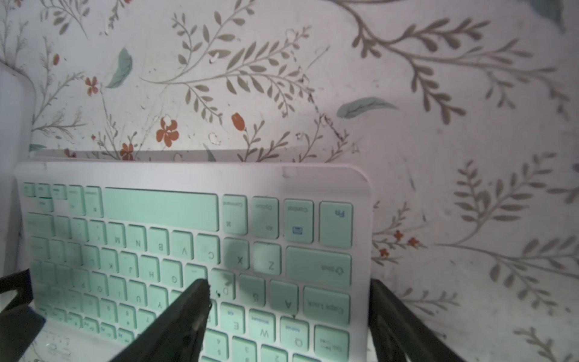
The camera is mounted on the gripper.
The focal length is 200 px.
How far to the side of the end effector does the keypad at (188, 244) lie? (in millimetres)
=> Left 57 mm.
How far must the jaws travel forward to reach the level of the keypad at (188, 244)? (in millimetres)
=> 23 mm.
